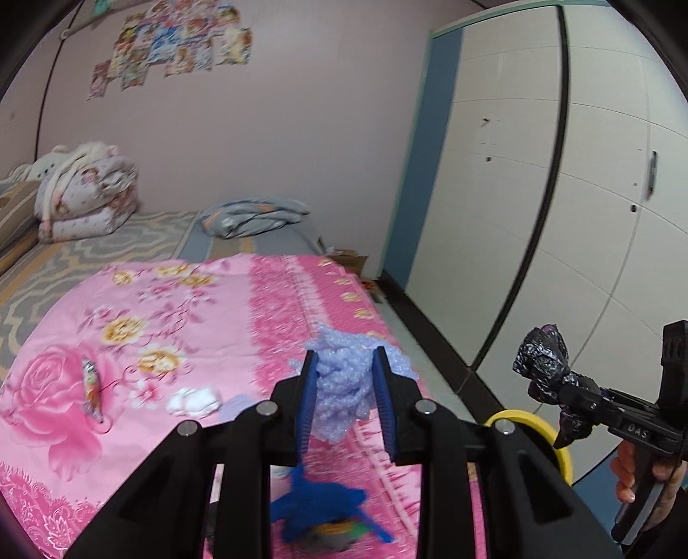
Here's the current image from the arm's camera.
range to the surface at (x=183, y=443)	0.055 meters
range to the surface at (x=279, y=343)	0.498 meters
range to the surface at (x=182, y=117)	1.124 meters
